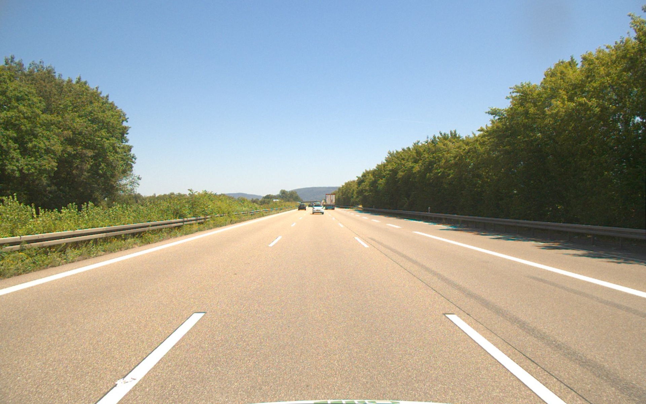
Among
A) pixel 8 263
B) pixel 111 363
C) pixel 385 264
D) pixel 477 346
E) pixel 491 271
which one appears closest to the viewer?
pixel 111 363

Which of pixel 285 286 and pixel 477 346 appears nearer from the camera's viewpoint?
pixel 477 346

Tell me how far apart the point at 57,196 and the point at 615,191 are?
60484 mm

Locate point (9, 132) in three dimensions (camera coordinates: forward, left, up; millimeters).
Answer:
(51662, 30268, 6046)

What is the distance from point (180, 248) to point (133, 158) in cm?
6436

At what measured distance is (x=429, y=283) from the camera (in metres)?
10.4

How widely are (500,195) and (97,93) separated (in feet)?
178

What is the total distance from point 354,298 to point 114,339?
394 cm

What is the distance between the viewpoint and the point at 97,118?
6514cm

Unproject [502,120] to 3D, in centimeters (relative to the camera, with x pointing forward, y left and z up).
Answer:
(3414, -1096, 468)

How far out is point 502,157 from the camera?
35.9 meters

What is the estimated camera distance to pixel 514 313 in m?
7.66

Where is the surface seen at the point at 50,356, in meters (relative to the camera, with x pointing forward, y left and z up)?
(5.33, 2.72, -1.48)

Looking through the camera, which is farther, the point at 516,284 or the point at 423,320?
the point at 516,284

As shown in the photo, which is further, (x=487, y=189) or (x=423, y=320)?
(x=487, y=189)

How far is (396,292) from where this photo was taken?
9315 millimetres

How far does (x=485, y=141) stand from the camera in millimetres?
40407

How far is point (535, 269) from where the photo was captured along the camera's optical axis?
1279 cm

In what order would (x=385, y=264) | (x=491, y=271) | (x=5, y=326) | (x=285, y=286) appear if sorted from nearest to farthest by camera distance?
(x=5, y=326) → (x=285, y=286) → (x=491, y=271) → (x=385, y=264)

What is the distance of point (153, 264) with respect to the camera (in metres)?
13.4

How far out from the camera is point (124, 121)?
233 ft

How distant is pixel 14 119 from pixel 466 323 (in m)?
53.7

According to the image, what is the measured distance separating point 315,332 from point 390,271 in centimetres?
608
